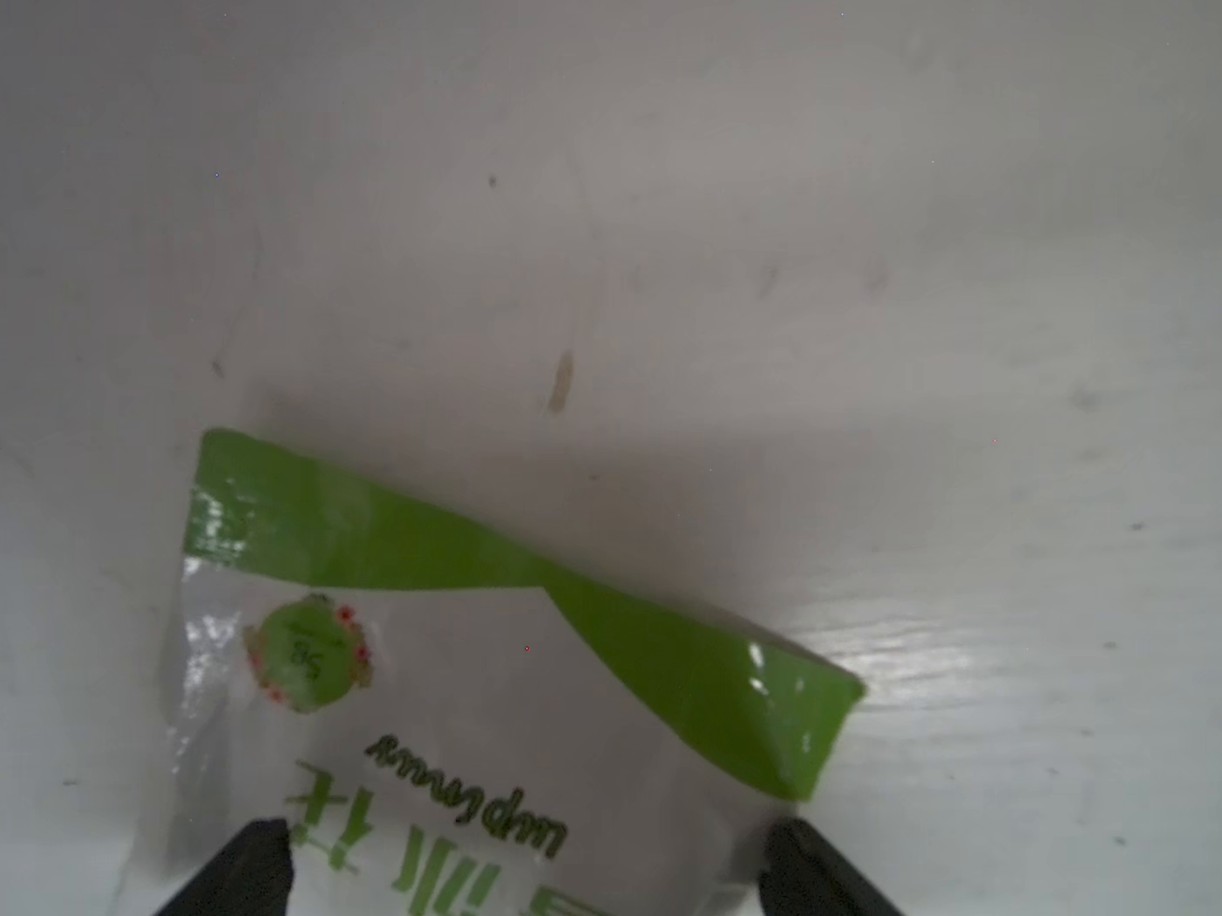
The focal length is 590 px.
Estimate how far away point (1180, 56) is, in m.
0.068
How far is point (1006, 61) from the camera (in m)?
0.070
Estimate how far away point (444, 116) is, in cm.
7.7
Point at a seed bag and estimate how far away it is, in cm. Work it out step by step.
Pixel: (528, 756)
Edge pixels: (171, 705), (696, 912)
Apparent size = √((696 - 171)² + (912 - 705)²) = 564 px
Real size ≈ 9.5 cm
Depth = focal length · real size / apparent size = 590 · 9.5 / 564 = 9.9 cm
